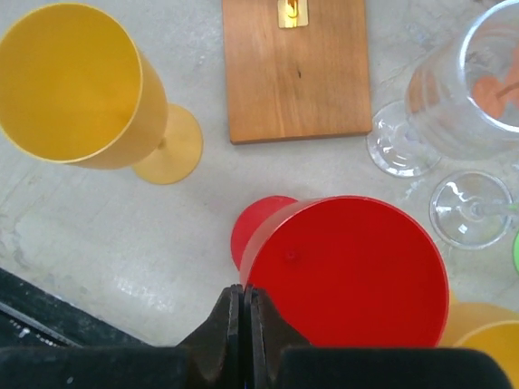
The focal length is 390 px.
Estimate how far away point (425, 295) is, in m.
0.156
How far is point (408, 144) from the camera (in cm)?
34.3
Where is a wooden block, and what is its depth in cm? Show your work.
Location: (296, 68)
Edges: (225, 70), (367, 61)
Size in pixels = √((367 − 225)² + (70 − 61)²) = 142 px
Actual size ≈ 12.0 cm
Distance from the camera = focal length × actual size ÷ size in pixels = 390 × 12.0 ÷ 142 = 33.0 cm
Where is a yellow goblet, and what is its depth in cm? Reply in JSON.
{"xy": [85, 113], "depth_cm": 27.0}
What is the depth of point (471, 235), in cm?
33.9
